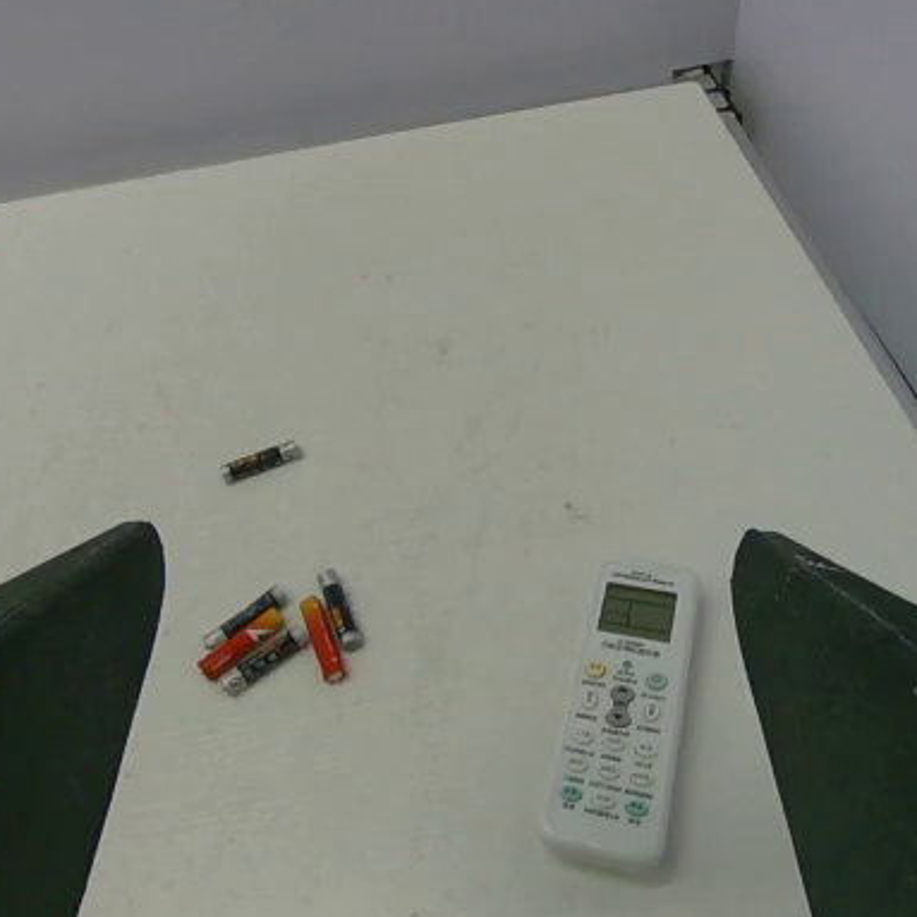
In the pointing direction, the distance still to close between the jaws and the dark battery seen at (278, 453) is 23.5cm.
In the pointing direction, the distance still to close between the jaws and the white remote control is 6.6cm.
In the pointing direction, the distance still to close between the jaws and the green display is 12.3cm.
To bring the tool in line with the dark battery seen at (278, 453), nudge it left.
